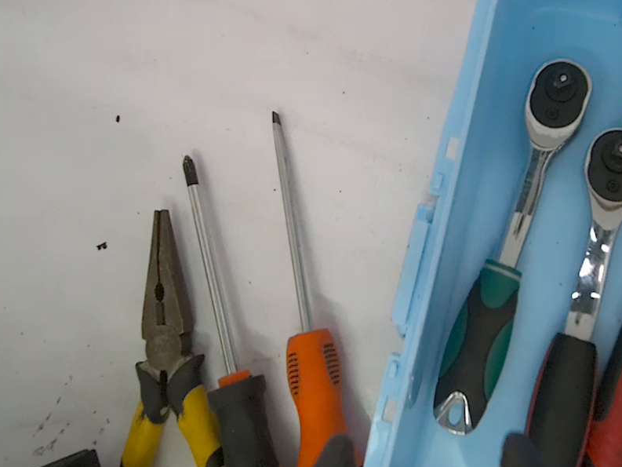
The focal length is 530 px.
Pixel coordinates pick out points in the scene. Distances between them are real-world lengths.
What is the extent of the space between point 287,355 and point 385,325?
44mm

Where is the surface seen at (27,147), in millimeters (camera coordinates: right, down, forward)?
(-148, -46, 323)

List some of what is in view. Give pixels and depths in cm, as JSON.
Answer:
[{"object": "ratchets", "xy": [613, 167], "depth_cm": 19.4}, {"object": "orange screwdriver", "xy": [314, 375], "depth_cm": 23.6}]

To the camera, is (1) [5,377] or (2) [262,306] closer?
(2) [262,306]

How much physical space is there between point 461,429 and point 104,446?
0.18 metres

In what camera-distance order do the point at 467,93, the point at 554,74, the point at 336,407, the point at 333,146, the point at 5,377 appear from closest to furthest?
the point at 467,93 < the point at 554,74 < the point at 336,407 < the point at 333,146 < the point at 5,377

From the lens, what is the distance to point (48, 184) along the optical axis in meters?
0.32

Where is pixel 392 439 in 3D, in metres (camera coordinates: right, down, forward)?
(0.027, 0.059, 0.170)

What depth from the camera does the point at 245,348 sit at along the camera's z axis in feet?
0.88

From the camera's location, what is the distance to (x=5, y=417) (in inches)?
12.37

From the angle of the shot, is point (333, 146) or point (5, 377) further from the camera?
point (5, 377)

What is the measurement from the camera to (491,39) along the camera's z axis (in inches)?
6.51

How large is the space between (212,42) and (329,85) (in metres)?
0.07

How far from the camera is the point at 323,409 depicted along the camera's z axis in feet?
0.77

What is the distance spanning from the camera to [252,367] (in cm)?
26.8

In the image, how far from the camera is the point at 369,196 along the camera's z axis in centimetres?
25.1

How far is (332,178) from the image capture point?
25.8 cm

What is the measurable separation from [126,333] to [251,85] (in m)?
0.13
